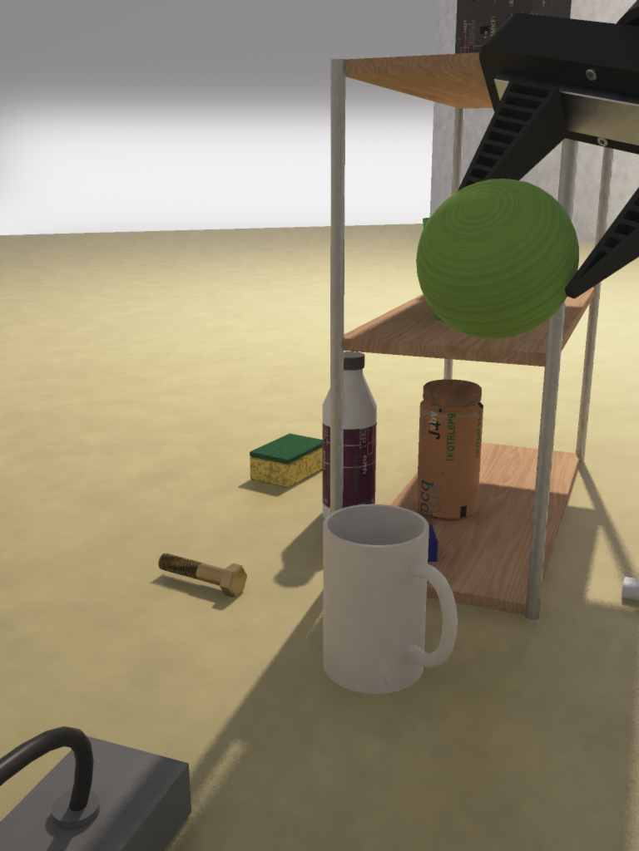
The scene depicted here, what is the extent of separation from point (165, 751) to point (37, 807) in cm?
11.0

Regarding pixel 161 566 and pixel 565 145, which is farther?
pixel 161 566

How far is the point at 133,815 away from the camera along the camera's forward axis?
435 millimetres

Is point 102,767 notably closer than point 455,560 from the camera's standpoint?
Yes

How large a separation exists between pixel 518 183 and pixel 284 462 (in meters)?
0.690

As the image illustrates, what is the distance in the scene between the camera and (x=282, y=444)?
102.5 centimetres

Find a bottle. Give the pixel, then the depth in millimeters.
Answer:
(354, 438), 853 millimeters

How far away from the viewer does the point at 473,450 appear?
0.842 m

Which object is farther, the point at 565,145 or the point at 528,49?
the point at 565,145

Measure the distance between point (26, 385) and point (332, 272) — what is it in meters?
0.935

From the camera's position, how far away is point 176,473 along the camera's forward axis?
3.383 feet

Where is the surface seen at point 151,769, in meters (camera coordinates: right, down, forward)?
(-0.094, 0.192, 0.468)

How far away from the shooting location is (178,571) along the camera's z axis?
0.757m

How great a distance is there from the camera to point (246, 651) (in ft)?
2.135

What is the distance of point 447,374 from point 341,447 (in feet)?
1.358

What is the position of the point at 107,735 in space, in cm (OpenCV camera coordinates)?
(-14.0, 20.5, 55.5)

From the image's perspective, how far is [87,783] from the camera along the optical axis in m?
0.427

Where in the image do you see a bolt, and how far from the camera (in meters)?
(206, 573), 0.740 meters

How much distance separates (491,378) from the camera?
4.894 feet
